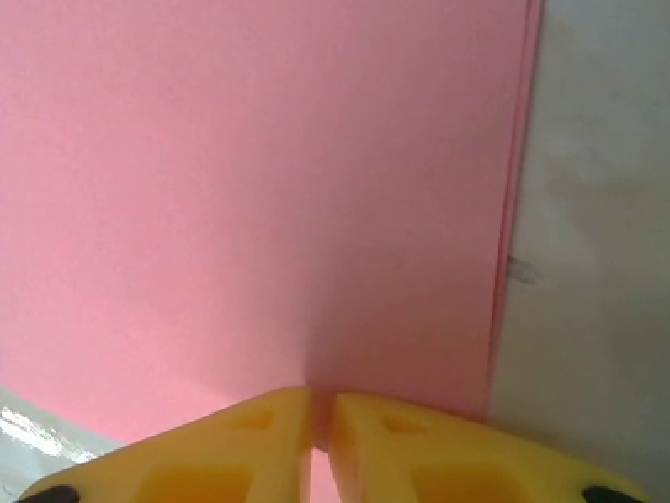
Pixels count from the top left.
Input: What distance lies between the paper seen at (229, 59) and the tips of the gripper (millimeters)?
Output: 52
